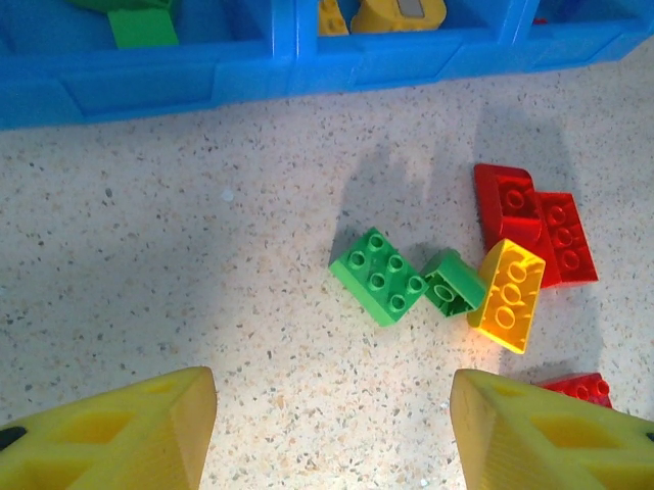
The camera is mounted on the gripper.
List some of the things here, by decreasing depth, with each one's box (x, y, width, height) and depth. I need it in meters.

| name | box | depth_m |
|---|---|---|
| red toy brick | [536, 192, 62, 96] | 0.262 |
| red toy brick | [474, 163, 70, 87] | 0.260 |
| yellow toy brick | [318, 0, 31, 36] | 0.255 |
| yellow toy brick | [467, 239, 79, 115] | 0.250 |
| red toy brick | [540, 373, 72, 35] | 0.231 |
| green toy brick | [330, 228, 97, 99] | 0.222 |
| green toy brick | [421, 249, 65, 68] | 0.219 |
| green toy brick | [108, 9, 71, 40] | 0.214 |
| blue plastic bin | [0, 0, 654, 129] | 0.173 |

